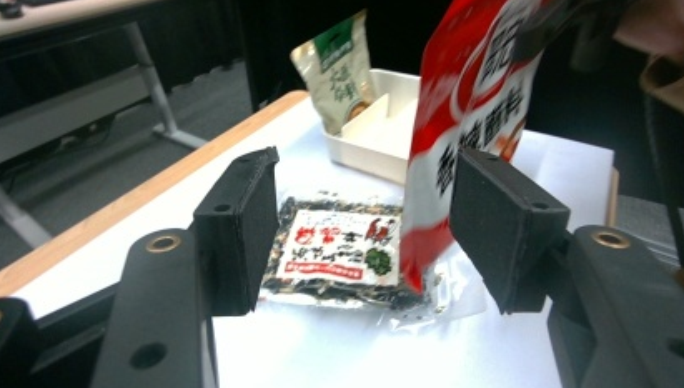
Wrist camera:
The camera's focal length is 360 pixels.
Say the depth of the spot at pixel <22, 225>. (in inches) 55.3 inches
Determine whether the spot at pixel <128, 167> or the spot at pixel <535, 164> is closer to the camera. The spot at pixel <535, 164>
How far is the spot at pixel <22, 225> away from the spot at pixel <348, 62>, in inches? 62.6 inches
